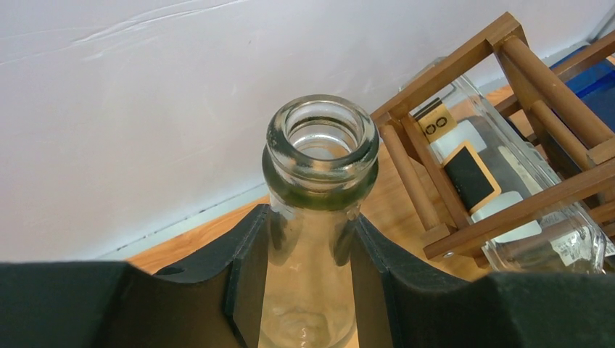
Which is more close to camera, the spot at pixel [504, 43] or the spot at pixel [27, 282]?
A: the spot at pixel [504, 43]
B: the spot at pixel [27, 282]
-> B
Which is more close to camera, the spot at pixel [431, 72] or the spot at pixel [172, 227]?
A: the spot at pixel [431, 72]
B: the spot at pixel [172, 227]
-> A
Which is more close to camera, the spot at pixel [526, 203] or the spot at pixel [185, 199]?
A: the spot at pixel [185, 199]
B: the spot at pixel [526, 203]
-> B
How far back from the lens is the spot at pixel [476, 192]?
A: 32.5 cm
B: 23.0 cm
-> B
